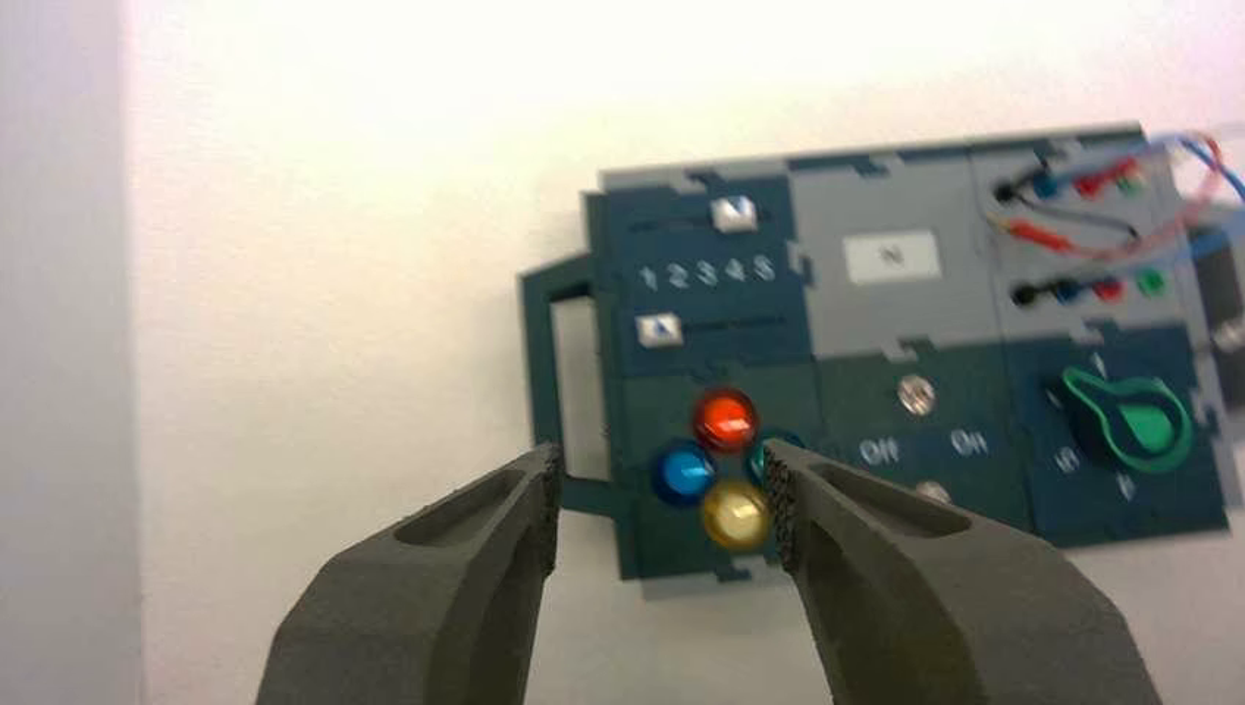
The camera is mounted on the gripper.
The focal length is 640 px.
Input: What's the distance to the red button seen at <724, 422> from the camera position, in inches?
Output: Around 12.3 inches.
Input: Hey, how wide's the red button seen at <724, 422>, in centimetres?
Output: Maybe 3.0 centimetres.
